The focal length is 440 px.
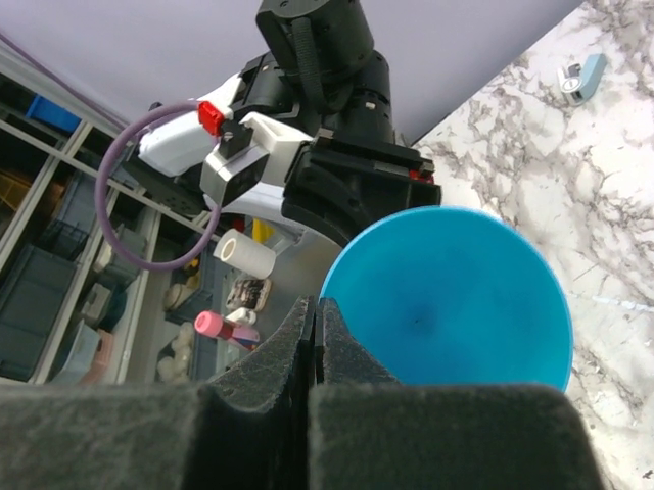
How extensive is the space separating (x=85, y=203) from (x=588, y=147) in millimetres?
2472

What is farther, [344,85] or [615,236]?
[615,236]

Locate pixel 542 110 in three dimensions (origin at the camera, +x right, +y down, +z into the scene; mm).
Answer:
(302, -188, 613)

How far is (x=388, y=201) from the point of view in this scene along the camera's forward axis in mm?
308

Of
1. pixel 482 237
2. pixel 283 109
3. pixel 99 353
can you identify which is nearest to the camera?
pixel 482 237

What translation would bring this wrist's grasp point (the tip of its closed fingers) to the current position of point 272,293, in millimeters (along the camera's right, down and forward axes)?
(-112, 82, 783)

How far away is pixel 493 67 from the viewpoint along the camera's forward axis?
2.478ft

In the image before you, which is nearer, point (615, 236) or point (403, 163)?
point (403, 163)

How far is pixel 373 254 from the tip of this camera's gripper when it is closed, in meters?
0.032

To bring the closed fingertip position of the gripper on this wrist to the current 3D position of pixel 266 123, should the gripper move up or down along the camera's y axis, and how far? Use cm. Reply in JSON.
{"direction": "up", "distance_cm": 10.3}

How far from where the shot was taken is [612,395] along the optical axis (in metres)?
0.401

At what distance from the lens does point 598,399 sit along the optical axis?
1.337ft

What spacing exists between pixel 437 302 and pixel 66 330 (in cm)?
221.8

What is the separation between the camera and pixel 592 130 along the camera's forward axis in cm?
54.0

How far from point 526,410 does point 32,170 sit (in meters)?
2.842

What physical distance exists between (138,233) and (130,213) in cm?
16.5

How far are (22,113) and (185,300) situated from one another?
130.4cm

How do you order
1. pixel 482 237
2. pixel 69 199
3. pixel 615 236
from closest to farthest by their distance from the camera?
pixel 482 237
pixel 615 236
pixel 69 199

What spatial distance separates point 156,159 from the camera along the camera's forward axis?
494 millimetres

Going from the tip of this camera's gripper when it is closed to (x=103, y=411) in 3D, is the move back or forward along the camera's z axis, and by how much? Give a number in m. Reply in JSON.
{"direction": "back", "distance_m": 0.116}

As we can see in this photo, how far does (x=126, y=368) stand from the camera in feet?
6.727

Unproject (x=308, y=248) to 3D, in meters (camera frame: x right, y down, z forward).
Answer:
(-0.038, 0.007, 0.912)

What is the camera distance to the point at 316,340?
0.103 meters

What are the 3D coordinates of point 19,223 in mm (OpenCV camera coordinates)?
(-1429, -102, 2077)

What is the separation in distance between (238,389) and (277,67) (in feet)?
1.074

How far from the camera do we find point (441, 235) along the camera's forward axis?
0.548ft
